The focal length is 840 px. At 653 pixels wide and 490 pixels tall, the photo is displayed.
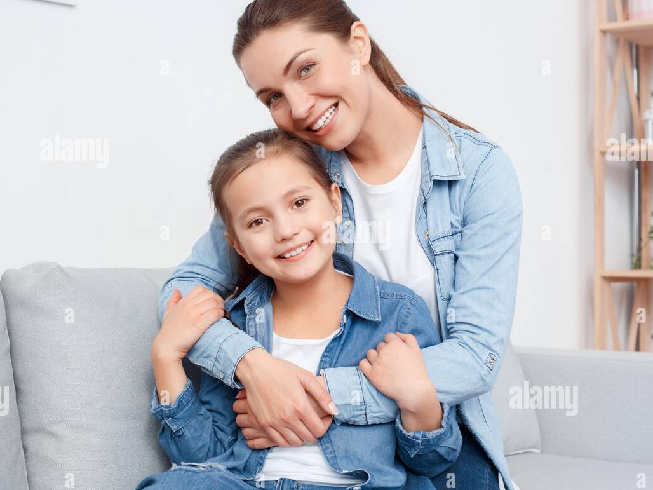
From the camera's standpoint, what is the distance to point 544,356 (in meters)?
2.07

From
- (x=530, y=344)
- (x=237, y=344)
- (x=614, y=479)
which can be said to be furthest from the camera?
(x=530, y=344)

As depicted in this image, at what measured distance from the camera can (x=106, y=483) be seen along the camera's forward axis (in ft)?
4.03

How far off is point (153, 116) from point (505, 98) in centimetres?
141

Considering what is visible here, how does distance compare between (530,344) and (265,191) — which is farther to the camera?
(530,344)

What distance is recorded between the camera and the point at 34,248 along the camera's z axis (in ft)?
6.11

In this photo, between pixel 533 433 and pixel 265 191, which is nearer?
pixel 265 191

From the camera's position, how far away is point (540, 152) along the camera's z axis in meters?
3.05

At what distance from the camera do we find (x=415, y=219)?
129 centimetres

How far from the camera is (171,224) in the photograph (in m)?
2.18

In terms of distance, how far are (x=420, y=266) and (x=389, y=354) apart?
0.21 metres

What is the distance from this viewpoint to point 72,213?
76.4 inches

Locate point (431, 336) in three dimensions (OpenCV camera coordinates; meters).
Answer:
(0.15, 0.13, 1.22)

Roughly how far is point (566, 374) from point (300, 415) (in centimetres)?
111

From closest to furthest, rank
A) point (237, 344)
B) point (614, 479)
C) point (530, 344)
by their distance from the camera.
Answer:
1. point (237, 344)
2. point (614, 479)
3. point (530, 344)

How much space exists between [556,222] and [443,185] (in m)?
1.92

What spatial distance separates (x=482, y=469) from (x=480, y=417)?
78 mm

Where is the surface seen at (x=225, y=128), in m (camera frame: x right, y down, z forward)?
(-0.28, -0.32, 2.33)

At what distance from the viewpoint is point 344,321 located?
1.19 metres

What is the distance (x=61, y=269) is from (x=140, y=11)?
975mm

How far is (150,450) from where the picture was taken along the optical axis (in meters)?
1.29

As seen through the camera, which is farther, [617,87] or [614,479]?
[617,87]

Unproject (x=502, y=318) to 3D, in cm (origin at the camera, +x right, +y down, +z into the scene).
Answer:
(25, 11, 119)
